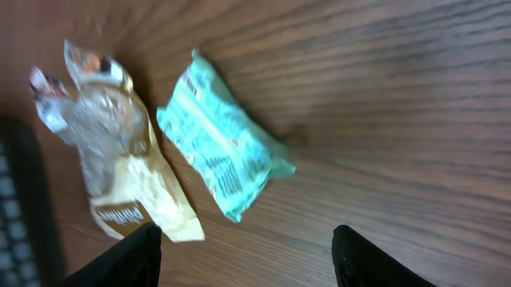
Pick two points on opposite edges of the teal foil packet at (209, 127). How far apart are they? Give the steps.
Real size ≈ 10.4 cm
Endpoints: (175, 88), (262, 189)
Size in pixels = √((262 - 175)² + (189 - 88)²) = 133 px
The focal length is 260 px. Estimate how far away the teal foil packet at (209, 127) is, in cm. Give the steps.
Distance = focal length × real size / size in pixels = 260 × 10.4 / 133 = 20.3 cm
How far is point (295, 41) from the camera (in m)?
0.176
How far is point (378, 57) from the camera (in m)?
0.155
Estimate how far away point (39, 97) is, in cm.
25.3
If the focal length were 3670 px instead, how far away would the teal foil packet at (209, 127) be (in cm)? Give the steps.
Distance = focal length × real size / size in pixels = 3670 × 10.4 / 133 = 287.0 cm
